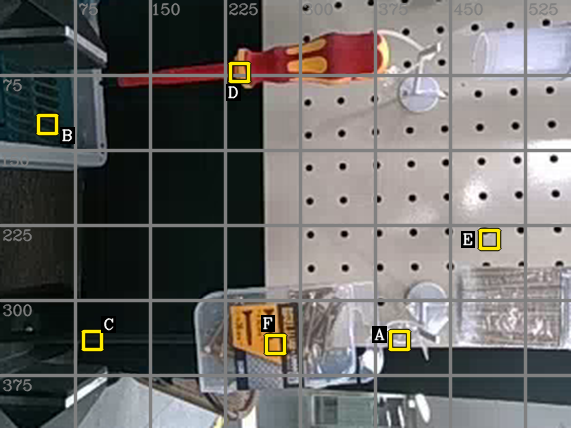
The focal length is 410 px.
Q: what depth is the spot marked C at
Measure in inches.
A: Estimated at 15.5 inches.
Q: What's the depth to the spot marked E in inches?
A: Estimated at 13.0 inches.
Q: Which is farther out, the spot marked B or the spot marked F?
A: The spot marked B is more distant.
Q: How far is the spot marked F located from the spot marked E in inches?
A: About 7.9 inches, straight-line.
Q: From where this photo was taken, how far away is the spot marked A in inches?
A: Close to 9.9 inches.
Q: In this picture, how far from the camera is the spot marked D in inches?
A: 10.8 inches.
